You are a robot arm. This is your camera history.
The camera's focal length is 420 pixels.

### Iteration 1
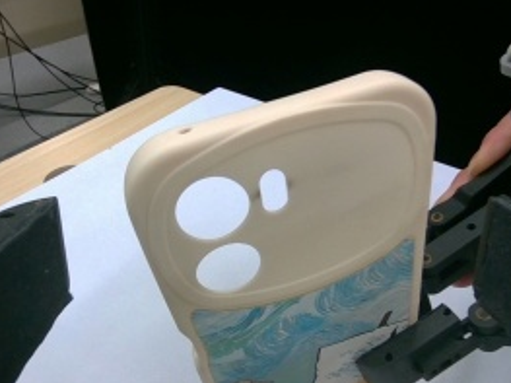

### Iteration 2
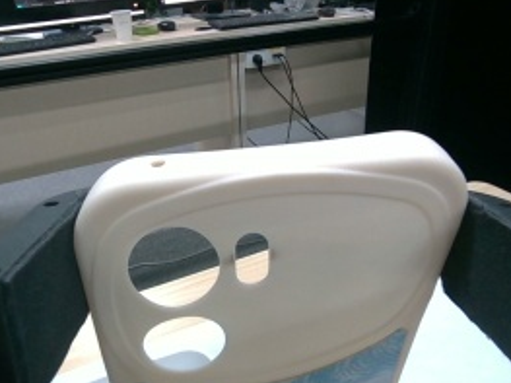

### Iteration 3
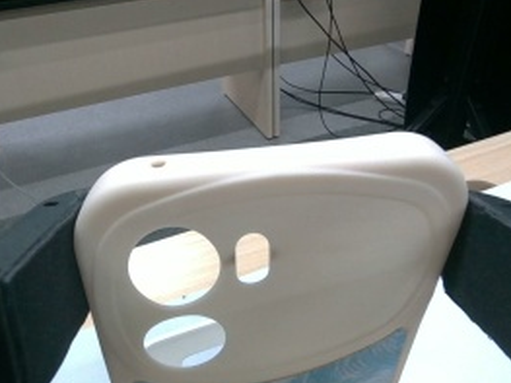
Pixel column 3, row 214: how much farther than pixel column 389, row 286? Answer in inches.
Pixel column 3, row 214 is farther from the camera than pixel column 389, row 286 by 57.3 in.
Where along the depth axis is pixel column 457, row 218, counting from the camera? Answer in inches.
Pixel column 457, row 218 lies at roughly 3.6 in from the camera.
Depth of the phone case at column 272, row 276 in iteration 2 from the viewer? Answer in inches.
The distance between the lens and the phone case at column 272, row 276 in iteration 2 is 3.5 in.
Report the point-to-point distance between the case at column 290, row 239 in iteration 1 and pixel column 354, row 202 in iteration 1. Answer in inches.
The distance from the case at column 290, row 239 in iteration 1 to pixel column 354, row 202 in iteration 1 is 0.8 in.
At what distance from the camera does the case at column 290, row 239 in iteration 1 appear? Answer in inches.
Along the camera's viewing axis, the case at column 290, row 239 in iteration 1 is 4.7 in out.
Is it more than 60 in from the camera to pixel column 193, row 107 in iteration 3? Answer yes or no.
Yes.
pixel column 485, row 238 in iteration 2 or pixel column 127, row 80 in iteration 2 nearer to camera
Weighing pixel column 485, row 238 in iteration 2 against pixel column 127, row 80 in iteration 2 for camera distance, the nearer is pixel column 485, row 238 in iteration 2.
